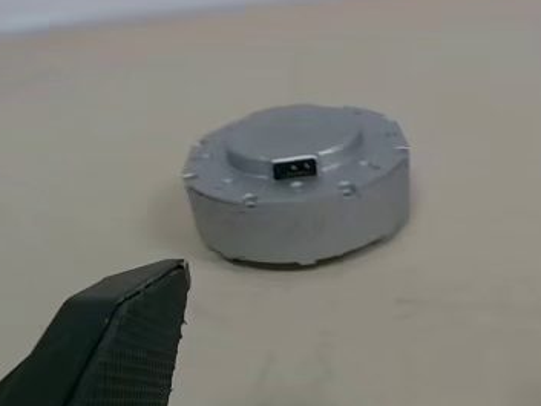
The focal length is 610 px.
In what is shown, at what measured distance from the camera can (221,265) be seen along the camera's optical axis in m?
0.227

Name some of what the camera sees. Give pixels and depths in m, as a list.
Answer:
- motor housing (298, 218): 0.206 m
- lid (298, 153): 0.212 m

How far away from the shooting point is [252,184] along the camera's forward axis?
0.215 metres

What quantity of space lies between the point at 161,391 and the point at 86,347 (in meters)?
0.022

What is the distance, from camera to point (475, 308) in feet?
0.577

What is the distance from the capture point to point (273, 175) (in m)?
0.213

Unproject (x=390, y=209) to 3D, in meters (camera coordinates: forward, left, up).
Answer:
(0.214, -0.043, -0.002)

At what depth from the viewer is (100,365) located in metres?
0.068

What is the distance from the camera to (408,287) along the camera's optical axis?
19.5 cm

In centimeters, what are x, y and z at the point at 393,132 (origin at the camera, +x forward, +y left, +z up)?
(22.6, -4.6, 2.7)

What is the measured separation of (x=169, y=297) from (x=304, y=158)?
4.88 inches

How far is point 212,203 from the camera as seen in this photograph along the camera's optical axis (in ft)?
0.707

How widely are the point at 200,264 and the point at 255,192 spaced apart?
0.129 feet

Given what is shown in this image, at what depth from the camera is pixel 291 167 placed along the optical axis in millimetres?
211
